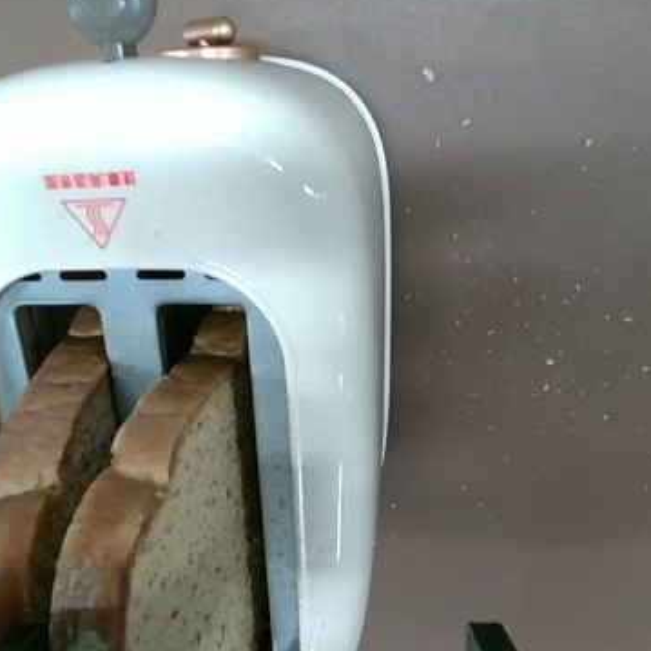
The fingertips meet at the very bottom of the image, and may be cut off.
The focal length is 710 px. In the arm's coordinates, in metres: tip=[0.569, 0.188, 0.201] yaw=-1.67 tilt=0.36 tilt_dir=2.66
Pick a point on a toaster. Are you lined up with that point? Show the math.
Toaster: pixel (151, 191)
Going straight down, the gripper lands at: (291, 520)
Error right in the image ≈ -0.031 m
Error up in the image ≈ 0.094 m
Image right, in the arm's axes = (cos(yaw), sin(yaw)) = (cos(-1.67), sin(-1.67)) = (-0.099, -0.995)
Image up, in the arm's axes = (-sin(yaw), cos(yaw)) = (0.995, -0.099)
Move = error right * image right + error up * image up = -0.031 * (-0.099, -0.995) + 0.094 * (0.995, -0.099) = (0.097, 0.022) m
Goal = tip + move = (0.569, 0.188) + (0.097, 0.022) = (0.666, 0.210) m
Length of the move = sqrt(0.097^2 + 0.022^2) = 0.099 m
Lined up (within 0.02 m)? 0.099 >= 0.02, so no
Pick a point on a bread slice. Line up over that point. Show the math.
Bread slice: pixel (156, 610)
Going straight down, the gripper lands at: (291, 520)
Error right in the image ≈ -0.022 m
Error up in the image ≈ 0.010 m (measured in the arm's xy plane; from this camera angle, the point appears below the landing spot)
Image right, in the arm's axes = (cos(yaw), sin(yaw)) = (cos(-1.67), sin(-1.67)) = (-0.099, -0.995)
Image up, in the arm's axes = (-sin(yaw), cos(yaw)) = (0.995, -0.099)
Move = error right * image right + error up * image up = -0.022 * (-0.099, -0.995) + 0.010 * (0.995, -0.099) = (0.012, 0.021) m
Goal = tip + move = (0.569, 0.188) + (0.012, 0.021) = (0.581, 0.209) m
Length of the move = sqrt(0.012^2 + 0.021^2) = 0.024 m
Already lined up (within 0.02 m)? 0.024 >= 0.02, so no
